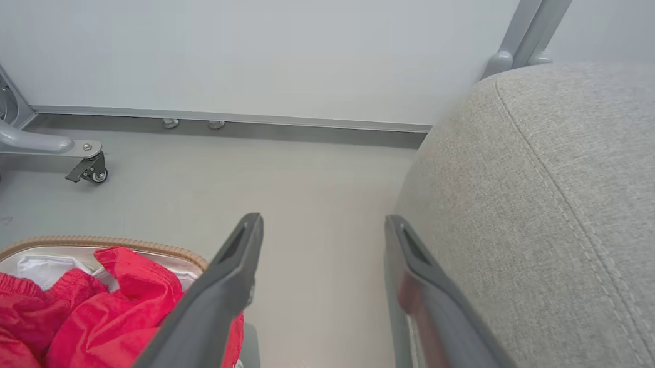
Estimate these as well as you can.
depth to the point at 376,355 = 41.8 centimeters.
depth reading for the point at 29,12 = 49.7 centimeters.
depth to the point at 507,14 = 49.7 centimeters.
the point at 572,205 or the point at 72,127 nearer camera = The point at 572,205.
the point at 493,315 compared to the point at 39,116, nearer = The point at 493,315.
